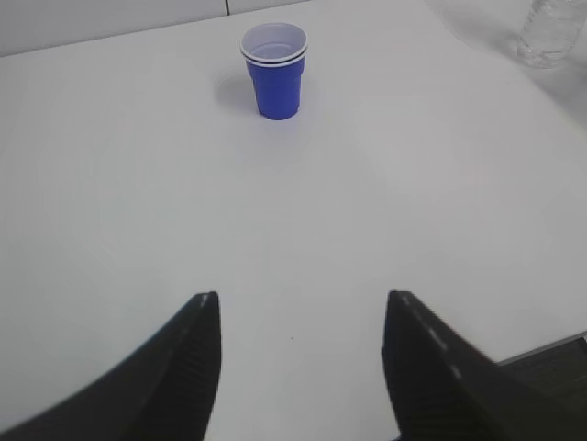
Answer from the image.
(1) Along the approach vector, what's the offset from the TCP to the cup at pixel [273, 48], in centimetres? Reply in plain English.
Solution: About 43.9 cm, forward only.
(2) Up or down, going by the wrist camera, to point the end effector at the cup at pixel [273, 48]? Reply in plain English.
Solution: Move up in the image.
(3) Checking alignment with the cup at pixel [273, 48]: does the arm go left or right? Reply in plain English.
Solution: The answer is left.
